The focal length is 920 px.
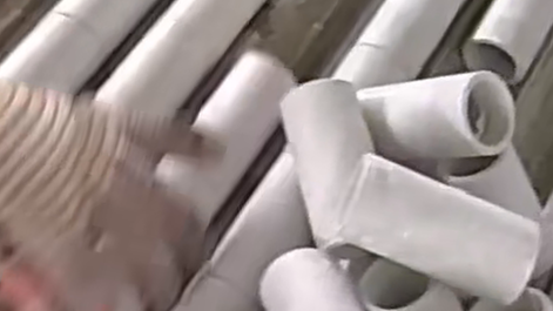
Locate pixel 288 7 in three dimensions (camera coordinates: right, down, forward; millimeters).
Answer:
(7, -91, 559)

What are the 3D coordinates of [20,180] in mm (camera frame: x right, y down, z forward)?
(-108, 10, 388)

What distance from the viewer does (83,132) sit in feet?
1.372

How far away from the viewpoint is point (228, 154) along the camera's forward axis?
474mm

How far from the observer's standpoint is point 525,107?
54.7 cm

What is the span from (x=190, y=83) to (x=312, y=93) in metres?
0.078

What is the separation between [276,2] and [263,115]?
3.68 inches

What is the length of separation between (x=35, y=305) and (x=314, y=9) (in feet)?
0.850

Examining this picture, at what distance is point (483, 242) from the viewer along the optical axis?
0.391 metres

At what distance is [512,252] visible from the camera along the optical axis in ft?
1.288

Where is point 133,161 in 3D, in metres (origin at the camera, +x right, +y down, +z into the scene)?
(-0.067, 0.003, 0.430)

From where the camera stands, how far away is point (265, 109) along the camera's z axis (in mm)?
496

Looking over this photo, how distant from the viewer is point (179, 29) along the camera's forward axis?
50.6 centimetres

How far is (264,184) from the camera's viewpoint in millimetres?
483

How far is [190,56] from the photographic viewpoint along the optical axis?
0.498 m

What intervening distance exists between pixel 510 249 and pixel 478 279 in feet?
0.061

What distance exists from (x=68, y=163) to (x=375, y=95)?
0.162 meters
